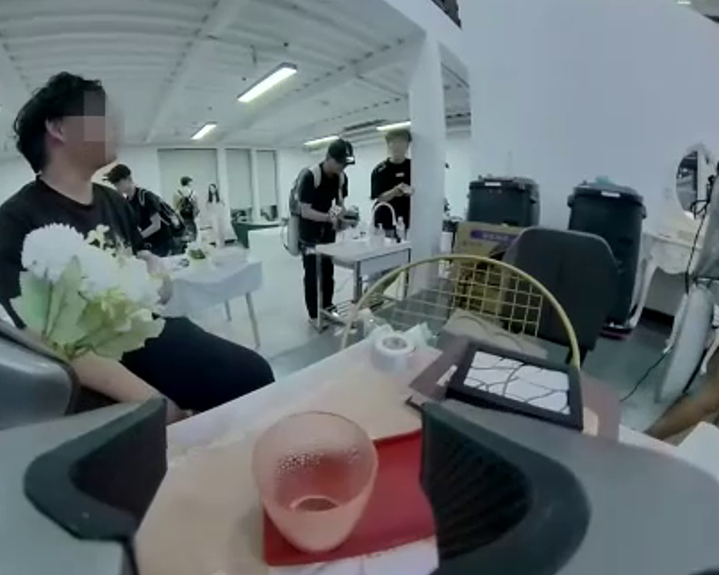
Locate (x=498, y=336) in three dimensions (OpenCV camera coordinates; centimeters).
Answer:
(32.0, 11.2, 61.3)

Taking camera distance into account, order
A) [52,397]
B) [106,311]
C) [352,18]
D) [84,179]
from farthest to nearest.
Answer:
1. [352,18]
2. [84,179]
3. [106,311]
4. [52,397]

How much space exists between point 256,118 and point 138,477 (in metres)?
4.966

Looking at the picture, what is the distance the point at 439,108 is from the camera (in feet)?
6.999

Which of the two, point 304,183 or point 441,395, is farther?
point 304,183

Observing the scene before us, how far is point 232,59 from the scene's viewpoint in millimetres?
2067

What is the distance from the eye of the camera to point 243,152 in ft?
13.517

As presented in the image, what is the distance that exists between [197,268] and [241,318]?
933 mm

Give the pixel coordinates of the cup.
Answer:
(316, 477)

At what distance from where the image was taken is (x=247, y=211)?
440.6cm

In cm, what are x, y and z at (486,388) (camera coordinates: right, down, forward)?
(14.7, 11.4, 30.1)

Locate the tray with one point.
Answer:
(395, 515)

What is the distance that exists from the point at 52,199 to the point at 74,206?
0.053 metres

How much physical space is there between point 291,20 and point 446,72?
1.925 m

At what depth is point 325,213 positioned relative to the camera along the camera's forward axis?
6.500ft

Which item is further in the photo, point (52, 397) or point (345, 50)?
point (345, 50)

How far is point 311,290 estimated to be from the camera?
7.325 ft

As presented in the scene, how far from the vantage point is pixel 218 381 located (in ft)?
1.748

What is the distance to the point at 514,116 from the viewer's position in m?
2.280
